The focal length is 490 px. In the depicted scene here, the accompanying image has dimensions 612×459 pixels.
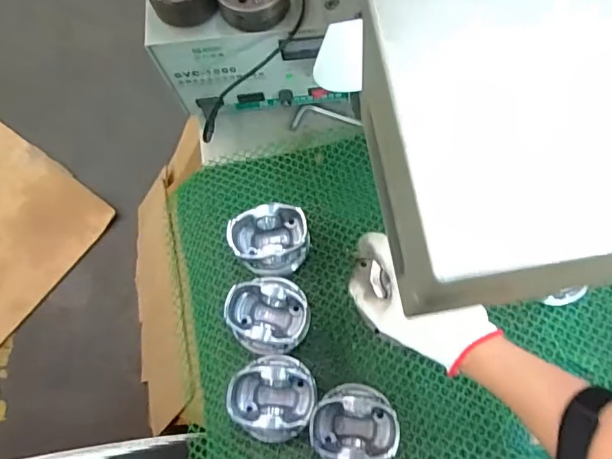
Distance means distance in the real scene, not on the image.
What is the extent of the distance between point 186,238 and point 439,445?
1.174ft

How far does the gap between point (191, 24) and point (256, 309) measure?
0.303 meters

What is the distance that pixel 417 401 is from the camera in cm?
49.9

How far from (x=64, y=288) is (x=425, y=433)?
1155 millimetres

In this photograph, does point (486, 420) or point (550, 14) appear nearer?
point (550, 14)

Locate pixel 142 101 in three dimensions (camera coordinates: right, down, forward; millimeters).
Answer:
(-503, -394, 1565)

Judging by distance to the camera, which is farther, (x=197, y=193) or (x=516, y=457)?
(x=197, y=193)

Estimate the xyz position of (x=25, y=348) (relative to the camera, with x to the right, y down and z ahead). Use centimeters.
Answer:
(-72.3, 30.9, 132.8)

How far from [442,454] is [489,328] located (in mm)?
146

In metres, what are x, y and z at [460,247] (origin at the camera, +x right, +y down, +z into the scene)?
(0.047, 0.006, 0.148)

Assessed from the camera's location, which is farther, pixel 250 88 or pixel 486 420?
pixel 250 88

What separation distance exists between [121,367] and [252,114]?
94.6 cm

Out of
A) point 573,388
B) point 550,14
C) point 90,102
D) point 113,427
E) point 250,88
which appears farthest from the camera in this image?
point 90,102

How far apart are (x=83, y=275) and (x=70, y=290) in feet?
0.164

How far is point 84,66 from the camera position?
1.468 meters

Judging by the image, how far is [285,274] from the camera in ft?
1.827

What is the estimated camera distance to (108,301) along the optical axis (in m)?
1.363

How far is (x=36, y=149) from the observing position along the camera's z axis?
1572 millimetres

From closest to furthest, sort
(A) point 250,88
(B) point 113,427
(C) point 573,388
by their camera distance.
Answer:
1. (C) point 573,388
2. (A) point 250,88
3. (B) point 113,427

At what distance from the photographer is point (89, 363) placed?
134.0 cm

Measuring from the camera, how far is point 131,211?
1.449 metres

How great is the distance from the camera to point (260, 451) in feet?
1.638

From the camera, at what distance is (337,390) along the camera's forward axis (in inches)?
19.37
